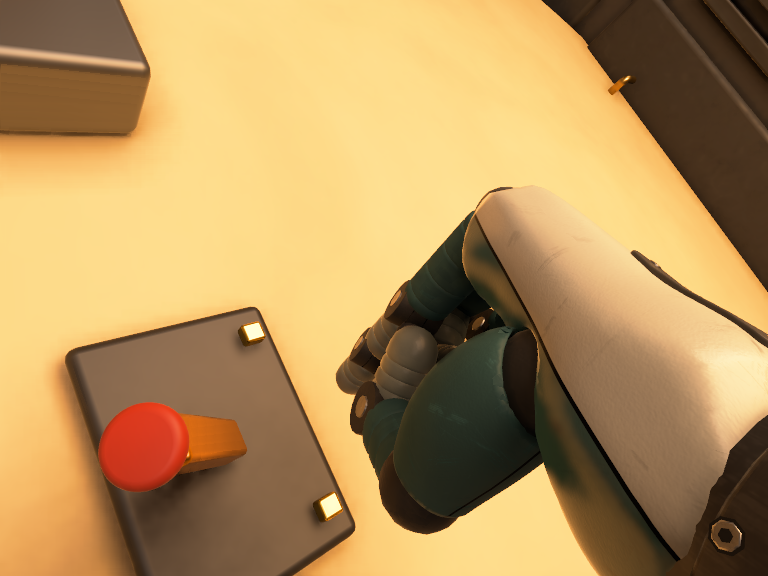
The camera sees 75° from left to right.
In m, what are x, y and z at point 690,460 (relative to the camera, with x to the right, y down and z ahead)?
(0.040, 0.023, 0.065)

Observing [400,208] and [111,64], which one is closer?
[111,64]

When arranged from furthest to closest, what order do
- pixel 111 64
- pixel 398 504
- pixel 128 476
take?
pixel 111 64, pixel 128 476, pixel 398 504

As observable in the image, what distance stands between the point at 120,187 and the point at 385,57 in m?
0.391

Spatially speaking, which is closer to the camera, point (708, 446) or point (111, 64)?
point (708, 446)

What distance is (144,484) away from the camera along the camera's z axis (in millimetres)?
156

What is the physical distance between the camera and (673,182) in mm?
1010

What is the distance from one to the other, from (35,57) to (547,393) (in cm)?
31.3

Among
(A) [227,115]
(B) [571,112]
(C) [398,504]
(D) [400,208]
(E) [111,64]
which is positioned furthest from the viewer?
(B) [571,112]

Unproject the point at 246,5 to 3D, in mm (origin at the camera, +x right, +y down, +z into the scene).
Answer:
(-137, -281, 495)

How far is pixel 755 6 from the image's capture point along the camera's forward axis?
94.6 cm

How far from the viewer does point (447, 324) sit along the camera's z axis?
6.89 inches

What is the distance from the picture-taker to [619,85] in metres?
1.056

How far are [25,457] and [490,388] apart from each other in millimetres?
234

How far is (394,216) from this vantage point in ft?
1.515

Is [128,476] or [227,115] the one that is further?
[227,115]

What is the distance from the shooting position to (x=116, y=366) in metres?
0.254

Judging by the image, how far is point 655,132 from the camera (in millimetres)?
1088

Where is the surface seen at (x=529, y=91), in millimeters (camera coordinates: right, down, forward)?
(237, -320, 812)

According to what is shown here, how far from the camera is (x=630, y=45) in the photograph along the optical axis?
1092 millimetres

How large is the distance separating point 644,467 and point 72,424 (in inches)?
10.29

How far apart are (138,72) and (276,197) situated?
12.6cm

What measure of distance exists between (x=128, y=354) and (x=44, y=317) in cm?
4.8
